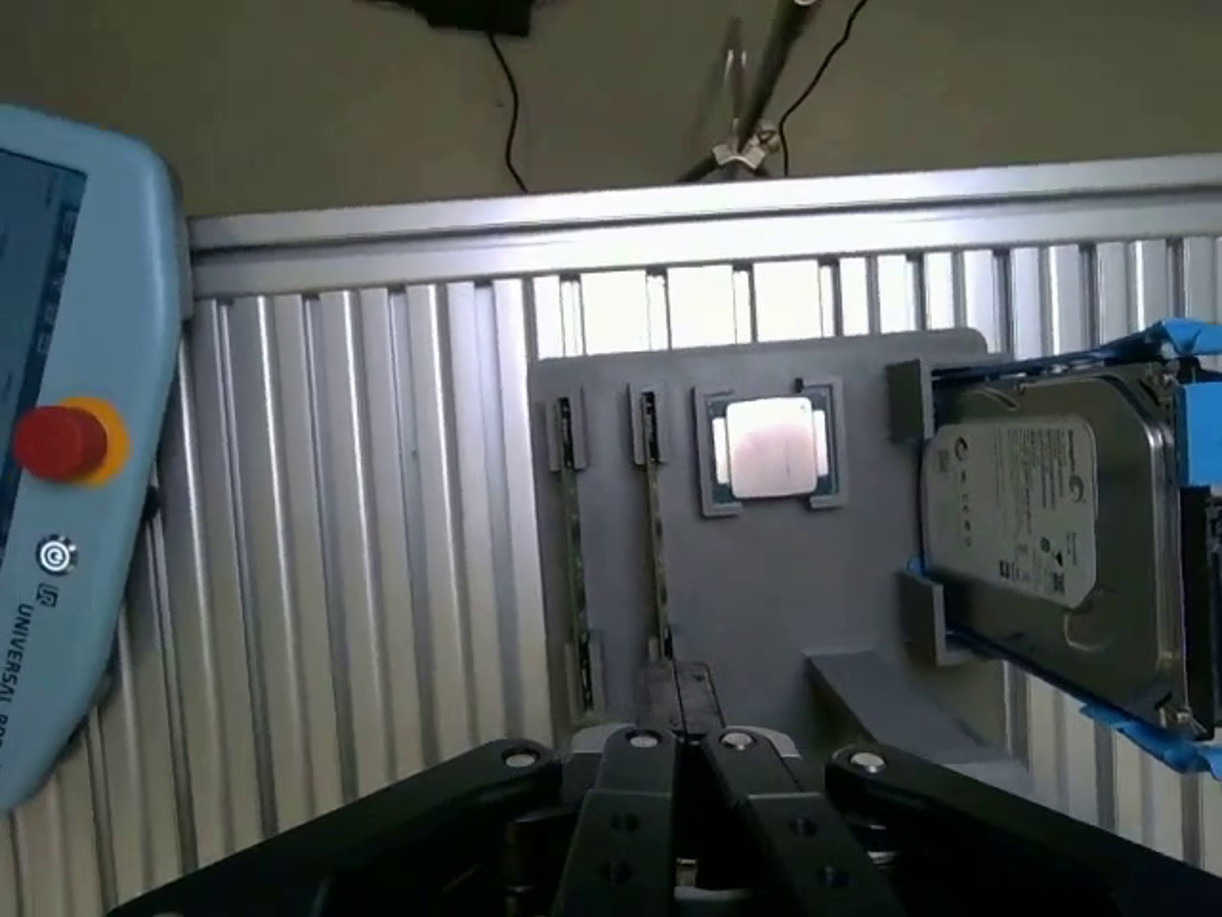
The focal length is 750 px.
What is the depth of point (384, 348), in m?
0.346
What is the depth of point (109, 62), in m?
1.167
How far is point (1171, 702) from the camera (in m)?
0.198
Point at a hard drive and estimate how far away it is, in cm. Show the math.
Position in the image: (1072, 533)
Opposite edges: (1069, 689), (1072, 362)
Size in pixels = √((1072 - 1069)² + (689 - 362)²) = 327 px
True size ≈ 10.3 cm
Distance = focal length × true size / size in pixels = 750 × 10.3 / 327 = 23.6 cm
